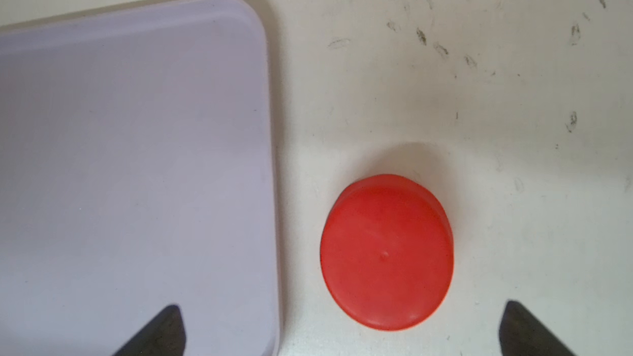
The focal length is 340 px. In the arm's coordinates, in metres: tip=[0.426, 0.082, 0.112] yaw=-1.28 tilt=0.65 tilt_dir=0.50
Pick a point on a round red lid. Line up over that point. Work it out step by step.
Round red lid: pixel (387, 253)
Where the gripper would land: (358, 270)
Offset right in the picture ≈ 0.015 m
Offset up in the picture ≈ 0.008 m
Picture right, in the arm's axes = (cos(yaw), sin(yaw)) = (cos(-1.28), sin(-1.28)) = (0.287, -0.958)
Picture up, in the arm's axes = (-sin(yaw), cos(yaw)) = (0.958, 0.287)
Move = offset right * picture right + offset up * picture up = 0.015 * (0.287, -0.958) + 0.008 * (0.958, 0.287) = (0.012, -0.012) m
New position = tip + move = (0.426, 0.082) + (0.012, -0.012) = (0.438, 0.070) m
Length of the move = sqrt(0.012^2 + (-0.012)^2) = 0.017 m
Lined up to begin with (within 0.02 m)? 0.017 < 0.02, so yes
